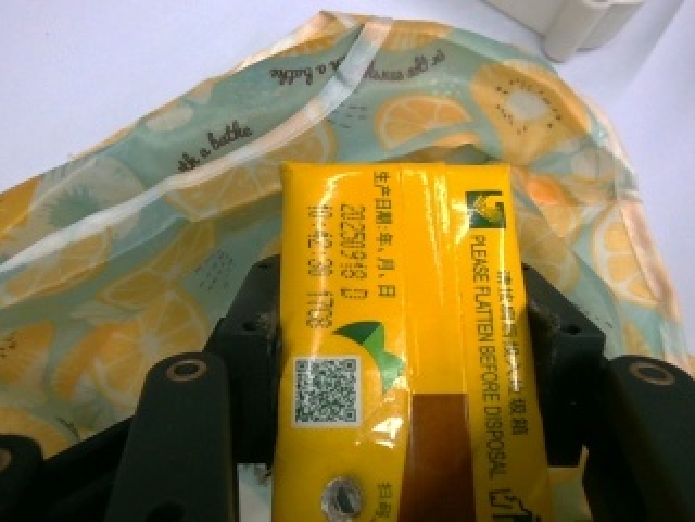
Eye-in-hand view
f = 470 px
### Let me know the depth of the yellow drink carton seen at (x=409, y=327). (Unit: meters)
0.079 meters.

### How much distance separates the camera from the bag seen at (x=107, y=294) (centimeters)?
15.1 centimeters.

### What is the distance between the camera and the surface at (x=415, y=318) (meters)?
0.080 meters.

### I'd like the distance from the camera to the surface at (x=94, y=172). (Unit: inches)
5.5 inches.

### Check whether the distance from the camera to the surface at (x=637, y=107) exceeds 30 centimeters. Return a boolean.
False

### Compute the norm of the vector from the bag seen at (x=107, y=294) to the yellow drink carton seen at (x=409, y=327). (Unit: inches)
4.5 inches.

